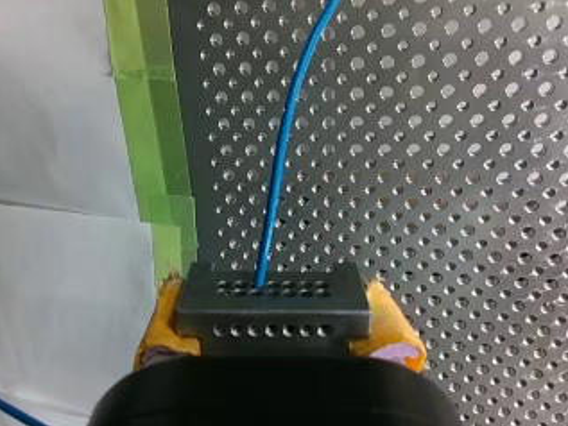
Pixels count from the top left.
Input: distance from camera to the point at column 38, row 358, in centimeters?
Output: It's 56.8 centimeters away.
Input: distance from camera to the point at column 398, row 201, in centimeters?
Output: It's 40.4 centimeters away.
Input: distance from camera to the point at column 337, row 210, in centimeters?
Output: It's 41.6 centimeters away.
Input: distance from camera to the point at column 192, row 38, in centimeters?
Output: It's 39.2 centimeters away.
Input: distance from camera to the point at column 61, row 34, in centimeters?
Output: It's 41.3 centimeters away.
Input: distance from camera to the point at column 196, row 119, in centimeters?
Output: It's 41.3 centimeters away.
